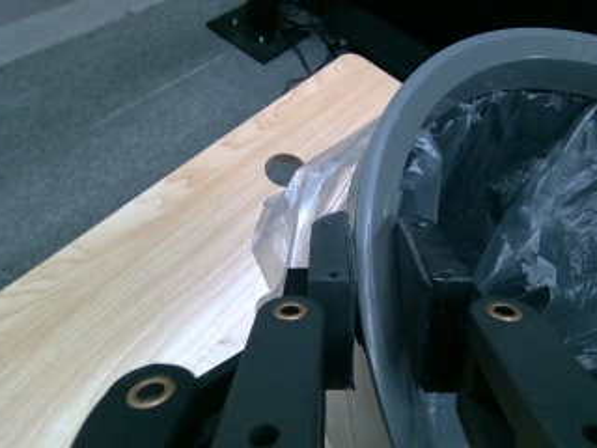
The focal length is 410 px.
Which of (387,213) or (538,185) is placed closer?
(387,213)

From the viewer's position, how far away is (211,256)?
41.3cm

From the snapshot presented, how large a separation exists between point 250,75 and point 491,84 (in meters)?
1.445

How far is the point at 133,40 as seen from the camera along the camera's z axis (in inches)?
60.31

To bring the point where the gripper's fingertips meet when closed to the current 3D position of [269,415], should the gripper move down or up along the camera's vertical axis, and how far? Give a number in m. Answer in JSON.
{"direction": "down", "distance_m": 0.016}

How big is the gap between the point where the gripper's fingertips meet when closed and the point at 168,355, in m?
0.300

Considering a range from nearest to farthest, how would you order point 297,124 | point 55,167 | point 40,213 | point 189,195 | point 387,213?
1. point 387,213
2. point 189,195
3. point 297,124
4. point 40,213
5. point 55,167

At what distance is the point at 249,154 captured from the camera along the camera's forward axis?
0.486 metres

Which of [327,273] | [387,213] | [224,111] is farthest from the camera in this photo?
[224,111]

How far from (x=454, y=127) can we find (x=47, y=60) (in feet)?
5.344

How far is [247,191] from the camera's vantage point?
1.502 ft

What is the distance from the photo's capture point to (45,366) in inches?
13.63

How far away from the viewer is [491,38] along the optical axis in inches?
6.41

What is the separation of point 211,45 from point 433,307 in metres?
1.686

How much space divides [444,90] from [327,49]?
1634 mm

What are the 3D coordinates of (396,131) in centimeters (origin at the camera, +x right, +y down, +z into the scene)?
(2.9, -2.8, 11.8)

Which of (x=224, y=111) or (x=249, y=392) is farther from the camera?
(x=224, y=111)

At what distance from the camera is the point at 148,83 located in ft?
4.683

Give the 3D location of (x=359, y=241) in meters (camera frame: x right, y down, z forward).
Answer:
(0.015, 0.004, 0.095)

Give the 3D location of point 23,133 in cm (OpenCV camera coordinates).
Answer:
(-80.6, -26.7, 126.3)

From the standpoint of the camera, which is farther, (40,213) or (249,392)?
(40,213)

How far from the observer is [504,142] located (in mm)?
191

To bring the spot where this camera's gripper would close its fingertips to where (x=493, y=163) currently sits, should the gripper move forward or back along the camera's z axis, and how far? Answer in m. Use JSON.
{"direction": "forward", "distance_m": 0.084}

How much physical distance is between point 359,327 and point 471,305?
25 millimetres

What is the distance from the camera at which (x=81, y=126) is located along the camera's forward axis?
1.302m

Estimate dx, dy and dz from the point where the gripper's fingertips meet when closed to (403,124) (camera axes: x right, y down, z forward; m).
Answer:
(0.013, -0.038, 0.011)

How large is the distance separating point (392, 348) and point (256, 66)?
5.217 feet
